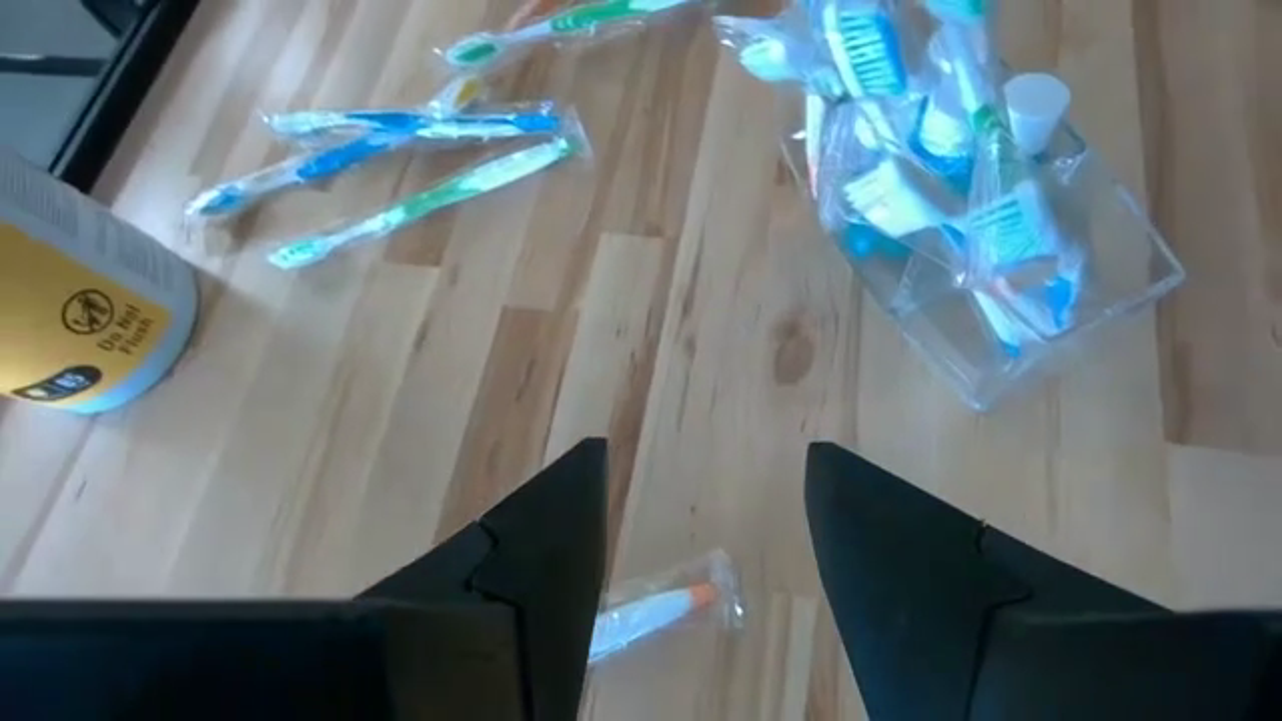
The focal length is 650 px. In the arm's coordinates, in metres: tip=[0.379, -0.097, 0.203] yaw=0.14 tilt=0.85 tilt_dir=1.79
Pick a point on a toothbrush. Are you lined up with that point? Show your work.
Toothbrush: at (495, 173)
Going straight down, the gripper lands at: (715, 622)
Error right in the image ≈ -0.112 m
Error up in the image ≈ 0.242 m
Image right, in the arm's axes = (cos(yaw), sin(yaw)) = (cos(0.14), sin(0.14)) = (0.990, 0.140)
Image up, in the arm's axes = (-sin(yaw), cos(yaw)) = (-0.140, 0.990)
Move = error right × image right + error up × image up = -0.112 × (0.990, 0.140) + 0.242 × (-0.140, 0.990) = (-0.145, 0.224) m
Goal = tip + move = (0.379, -0.097) + (-0.145, 0.224) = (0.234, 0.127) m
Distance to move = √((-0.145)² + 0.224²) = 0.267 m
Lined up (within 0.02 m)? 0.267 ≥ 0.02, so no
